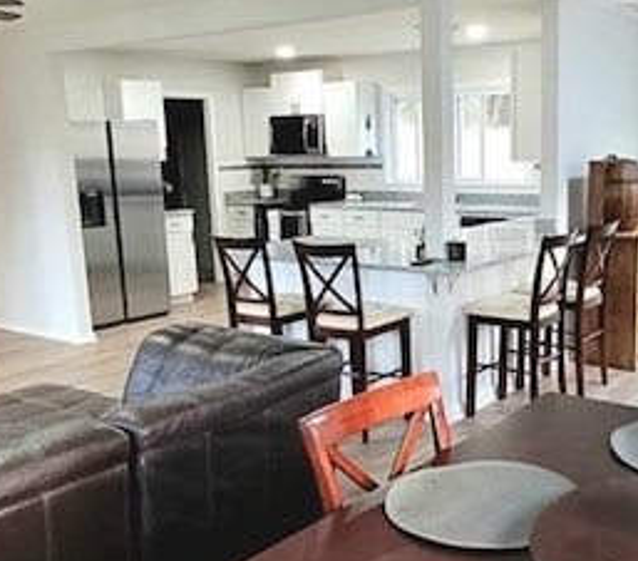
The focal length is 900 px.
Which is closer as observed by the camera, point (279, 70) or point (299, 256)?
point (299, 256)

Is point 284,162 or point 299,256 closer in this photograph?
point 299,256

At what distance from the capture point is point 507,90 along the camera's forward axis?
8.72 m

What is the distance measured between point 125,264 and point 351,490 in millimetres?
4722

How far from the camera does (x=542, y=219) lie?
6.21 meters

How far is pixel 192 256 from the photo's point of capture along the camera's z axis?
30.8ft

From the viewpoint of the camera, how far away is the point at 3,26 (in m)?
7.47

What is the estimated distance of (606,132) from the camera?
667 centimetres

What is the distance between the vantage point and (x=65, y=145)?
7.41 metres

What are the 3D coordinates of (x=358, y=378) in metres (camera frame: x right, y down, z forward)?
(0.21, 0.51, 4.58)

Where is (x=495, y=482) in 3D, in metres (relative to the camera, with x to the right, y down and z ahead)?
(0.37, 0.42, 1.80)

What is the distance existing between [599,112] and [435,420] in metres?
4.99

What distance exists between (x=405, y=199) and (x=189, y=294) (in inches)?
93.8

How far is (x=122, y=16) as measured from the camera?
21.8 feet

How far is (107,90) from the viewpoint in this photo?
8318 mm

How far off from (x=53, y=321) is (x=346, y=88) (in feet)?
12.5

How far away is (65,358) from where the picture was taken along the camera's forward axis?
6.95 meters

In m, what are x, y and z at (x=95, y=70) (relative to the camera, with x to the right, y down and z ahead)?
(-1.83, -1.70, 8.16)

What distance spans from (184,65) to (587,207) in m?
5.03

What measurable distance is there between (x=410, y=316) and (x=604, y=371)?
148cm

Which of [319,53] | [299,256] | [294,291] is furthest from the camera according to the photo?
[319,53]

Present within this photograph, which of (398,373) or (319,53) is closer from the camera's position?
(398,373)

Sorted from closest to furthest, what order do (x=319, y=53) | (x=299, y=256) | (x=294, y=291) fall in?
1. (x=299, y=256)
2. (x=294, y=291)
3. (x=319, y=53)
